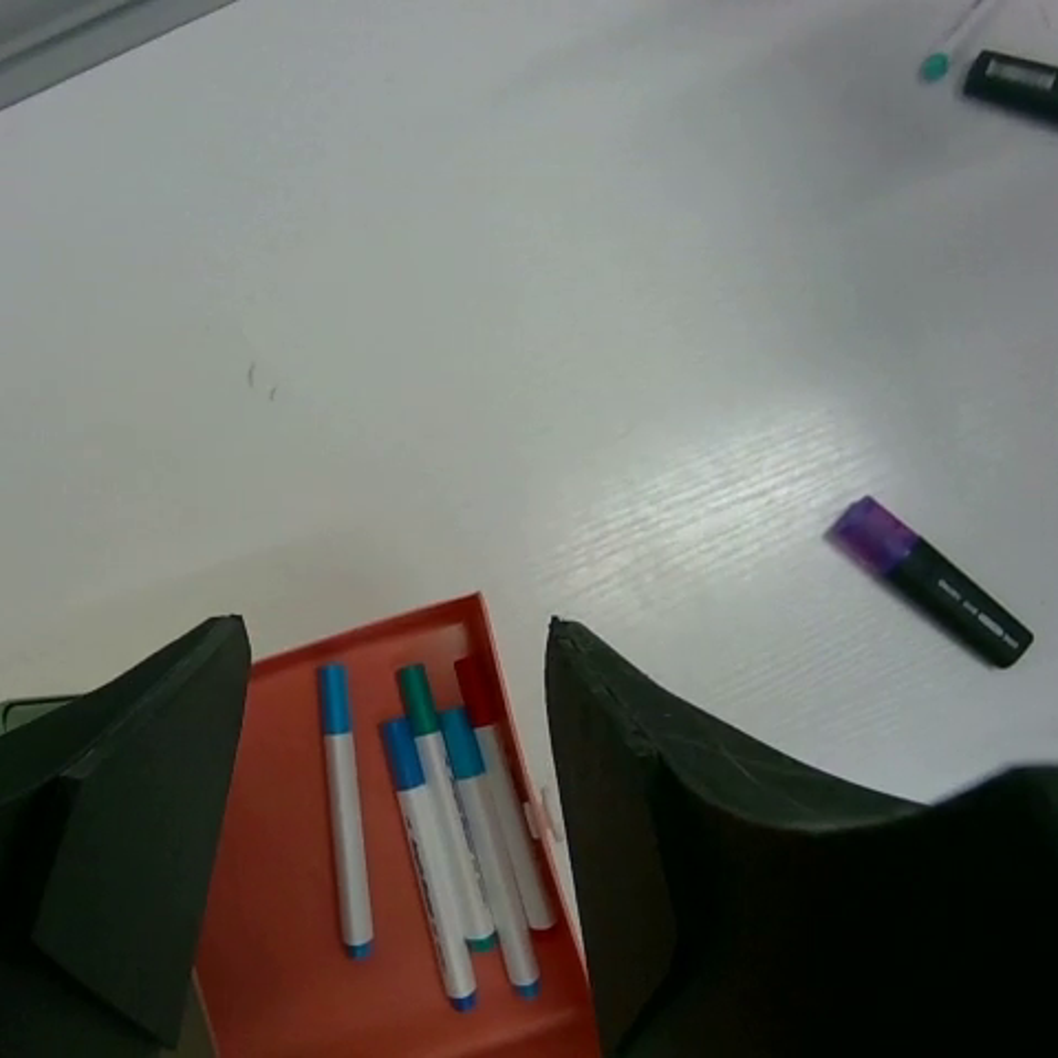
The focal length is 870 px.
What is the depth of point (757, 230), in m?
0.462
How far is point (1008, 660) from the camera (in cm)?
41.6
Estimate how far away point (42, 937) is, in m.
0.072
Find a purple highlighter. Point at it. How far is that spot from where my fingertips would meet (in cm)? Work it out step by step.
Where the fingertips would meet: at (387, 637), depth ≈ 14.9 cm
Purple highlighter: at (867, 530), depth ≈ 42.6 cm
Forward = object depth − fingertip depth = 42.6 − 14.9 = 27.7 cm
Right of the fingertips ≈ 22.5 cm
Down from the fingertips ≈ -1.8 cm
Distance = √(forward² + right² + down²) = √(27.7² + 22.5² + (-1.8)²) = 35.7 cm
